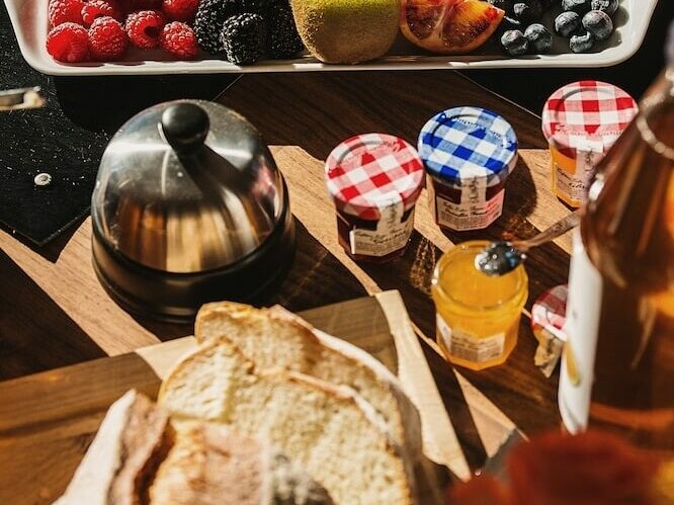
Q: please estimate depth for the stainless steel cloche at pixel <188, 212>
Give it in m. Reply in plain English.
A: In camera coordinates, the stainless steel cloche at pixel <188, 212> has a depth of 0.639 m.
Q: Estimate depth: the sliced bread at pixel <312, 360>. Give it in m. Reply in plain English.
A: From the lens, the sliced bread at pixel <312, 360> is about 0.632 m away.
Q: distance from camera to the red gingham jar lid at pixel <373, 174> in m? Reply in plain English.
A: The distance between the lens and the red gingham jar lid at pixel <373, 174> is 0.680 m.
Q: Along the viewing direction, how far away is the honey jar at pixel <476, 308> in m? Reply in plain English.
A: As far as I can tell, the honey jar at pixel <476, 308> is 0.629 m from the camera.
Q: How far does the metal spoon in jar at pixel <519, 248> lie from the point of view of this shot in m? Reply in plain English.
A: In camera coordinates, the metal spoon in jar at pixel <519, 248> has a depth of 0.650 m.
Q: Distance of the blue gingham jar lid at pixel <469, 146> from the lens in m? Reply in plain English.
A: The depth of the blue gingham jar lid at pixel <469, 146> is 0.688 m.
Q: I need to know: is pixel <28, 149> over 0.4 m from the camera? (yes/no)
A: yes
